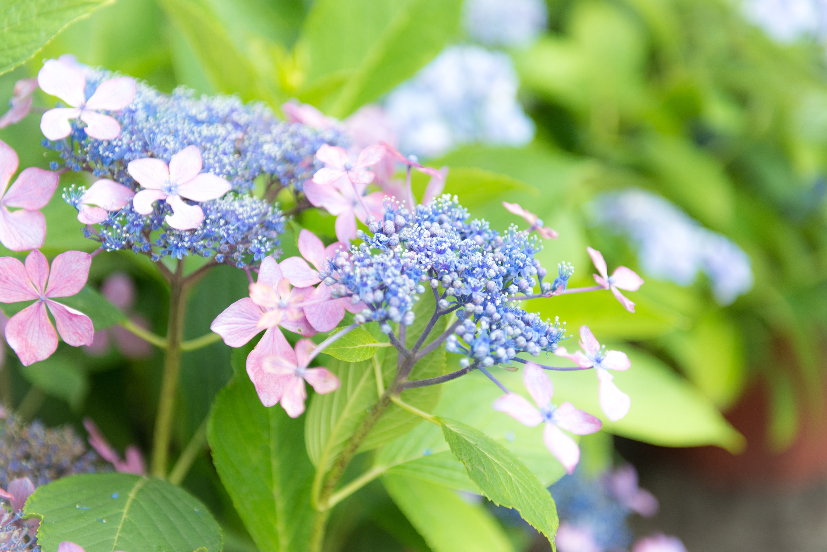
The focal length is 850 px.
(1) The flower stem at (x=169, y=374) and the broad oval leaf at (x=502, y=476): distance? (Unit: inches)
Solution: 4.8
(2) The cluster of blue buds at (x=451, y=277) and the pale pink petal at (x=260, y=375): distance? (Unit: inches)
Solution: 2.1
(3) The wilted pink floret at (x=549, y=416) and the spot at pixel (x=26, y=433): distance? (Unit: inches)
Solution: 6.8
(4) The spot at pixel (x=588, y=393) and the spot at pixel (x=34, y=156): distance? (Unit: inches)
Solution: 9.8
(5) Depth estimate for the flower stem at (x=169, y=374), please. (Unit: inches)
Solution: 11.0
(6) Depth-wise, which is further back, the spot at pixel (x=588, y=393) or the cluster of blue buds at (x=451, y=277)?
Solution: spot at pixel (x=588, y=393)
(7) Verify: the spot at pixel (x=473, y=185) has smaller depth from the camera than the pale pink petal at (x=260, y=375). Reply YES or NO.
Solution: NO.
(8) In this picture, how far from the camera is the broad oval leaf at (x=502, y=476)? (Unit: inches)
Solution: 8.6
